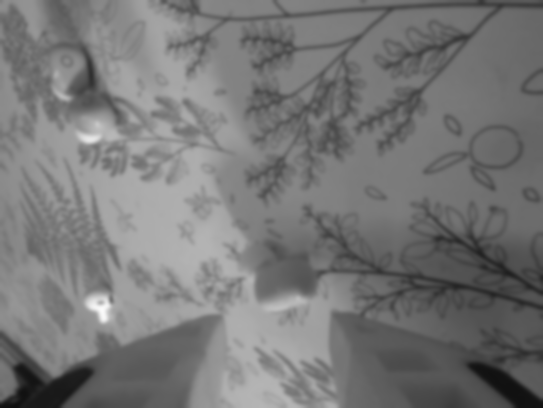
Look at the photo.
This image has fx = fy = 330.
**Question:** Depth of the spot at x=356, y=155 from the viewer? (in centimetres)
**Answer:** About 8.6 centimetres

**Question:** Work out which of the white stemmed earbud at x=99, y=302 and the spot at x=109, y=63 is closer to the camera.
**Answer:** The spot at x=109, y=63

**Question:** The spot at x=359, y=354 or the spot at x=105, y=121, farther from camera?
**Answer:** The spot at x=105, y=121

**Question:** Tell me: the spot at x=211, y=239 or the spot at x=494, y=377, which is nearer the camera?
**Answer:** The spot at x=494, y=377

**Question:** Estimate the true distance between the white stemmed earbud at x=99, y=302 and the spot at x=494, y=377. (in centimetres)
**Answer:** About 19.8 centimetres

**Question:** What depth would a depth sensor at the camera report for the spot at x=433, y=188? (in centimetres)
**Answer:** About 7.7 centimetres

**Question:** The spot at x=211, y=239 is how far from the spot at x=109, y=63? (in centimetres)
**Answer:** About 8.5 centimetres

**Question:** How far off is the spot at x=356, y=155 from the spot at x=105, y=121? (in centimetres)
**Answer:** About 10.7 centimetres

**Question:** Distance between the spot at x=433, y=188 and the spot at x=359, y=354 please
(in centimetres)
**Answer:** About 4.1 centimetres

